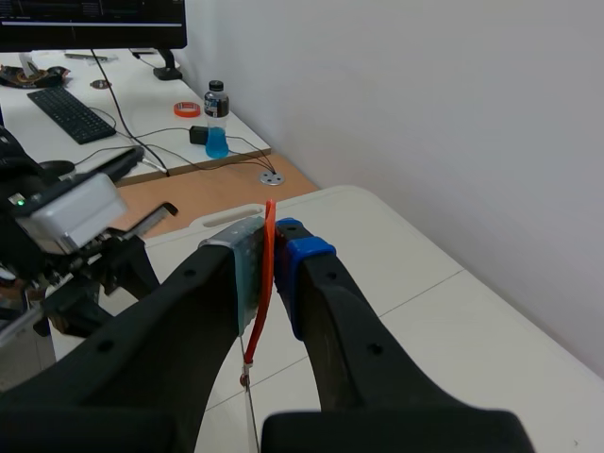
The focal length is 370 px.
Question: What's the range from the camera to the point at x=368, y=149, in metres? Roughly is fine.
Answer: 0.86 metres.

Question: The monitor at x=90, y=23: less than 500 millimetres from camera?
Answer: No.

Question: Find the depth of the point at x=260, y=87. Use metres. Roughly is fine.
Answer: 1.16 metres.

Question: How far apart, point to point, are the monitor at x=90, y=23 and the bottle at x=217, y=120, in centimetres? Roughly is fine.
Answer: 56 centimetres.

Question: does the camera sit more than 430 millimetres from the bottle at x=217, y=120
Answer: Yes.

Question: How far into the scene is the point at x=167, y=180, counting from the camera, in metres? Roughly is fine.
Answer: 1.02 metres.

